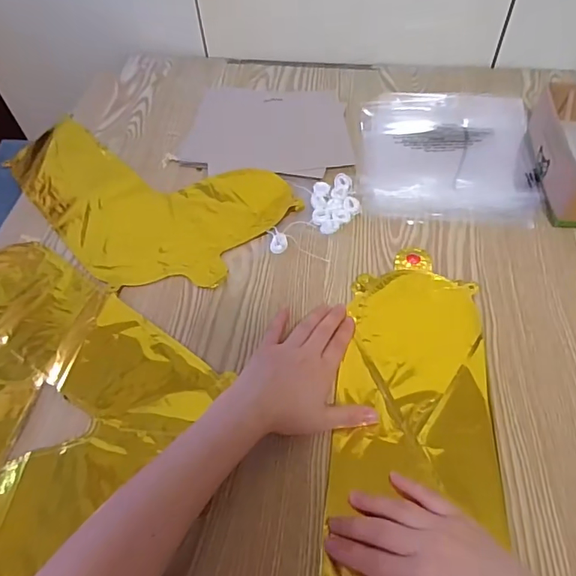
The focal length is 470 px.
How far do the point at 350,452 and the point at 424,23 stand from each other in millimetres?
621

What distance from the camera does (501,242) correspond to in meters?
0.526

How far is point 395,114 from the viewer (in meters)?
0.659

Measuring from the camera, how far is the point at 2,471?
39.5 centimetres

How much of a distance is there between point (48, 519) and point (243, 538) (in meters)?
0.164

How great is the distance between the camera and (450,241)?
530 millimetres

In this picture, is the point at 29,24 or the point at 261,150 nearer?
the point at 261,150

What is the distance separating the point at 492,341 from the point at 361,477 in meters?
0.188

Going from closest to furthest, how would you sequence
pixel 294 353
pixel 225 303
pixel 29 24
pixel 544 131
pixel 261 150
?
pixel 294 353
pixel 225 303
pixel 544 131
pixel 261 150
pixel 29 24

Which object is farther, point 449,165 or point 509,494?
point 449,165

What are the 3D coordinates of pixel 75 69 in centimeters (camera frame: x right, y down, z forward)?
(-47.0, -48.5, 103.3)

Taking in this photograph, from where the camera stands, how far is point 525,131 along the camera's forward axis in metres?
0.629

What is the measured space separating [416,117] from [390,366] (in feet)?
1.277

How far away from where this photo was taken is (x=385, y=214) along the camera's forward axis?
558 millimetres

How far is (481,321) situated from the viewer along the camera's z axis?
463mm

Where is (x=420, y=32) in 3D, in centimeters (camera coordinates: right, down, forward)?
(19.8, -38.2, 69.6)

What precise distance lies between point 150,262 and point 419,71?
521 millimetres

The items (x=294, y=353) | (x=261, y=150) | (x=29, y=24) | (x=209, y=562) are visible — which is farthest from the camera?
(x=29, y=24)

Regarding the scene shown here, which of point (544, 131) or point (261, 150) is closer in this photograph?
point (544, 131)

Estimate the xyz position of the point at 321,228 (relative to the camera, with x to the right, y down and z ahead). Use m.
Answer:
(0.040, -0.069, 0.544)

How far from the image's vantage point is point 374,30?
27.82 inches

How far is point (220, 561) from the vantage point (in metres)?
0.357

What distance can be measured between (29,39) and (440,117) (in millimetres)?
846
